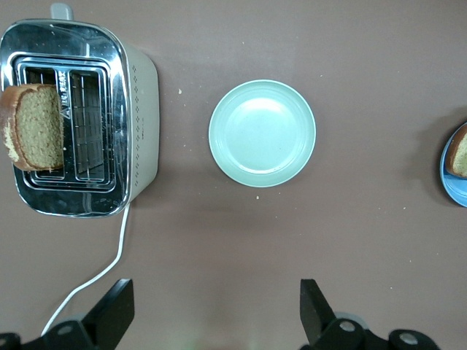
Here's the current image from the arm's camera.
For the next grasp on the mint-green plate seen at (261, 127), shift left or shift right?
From what I can see, right.
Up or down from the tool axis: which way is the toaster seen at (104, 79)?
In the tool frame, pointing straight at the toaster seen at (104, 79) requires the gripper to move up.
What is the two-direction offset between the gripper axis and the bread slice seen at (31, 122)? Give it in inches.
Move the gripper 9.0 inches left and 4.5 inches up.
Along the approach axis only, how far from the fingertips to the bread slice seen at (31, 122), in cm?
Around 17.3 centimeters to go.
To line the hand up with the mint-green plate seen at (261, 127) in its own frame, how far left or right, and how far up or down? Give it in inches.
You'd move 2.3 inches right and 4.9 inches up.
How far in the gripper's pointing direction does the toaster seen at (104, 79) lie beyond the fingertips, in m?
About 0.192 meters.
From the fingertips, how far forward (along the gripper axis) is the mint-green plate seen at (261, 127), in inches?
About 15.1 inches, forward only.
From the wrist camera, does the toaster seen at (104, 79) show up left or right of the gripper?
My answer: left.
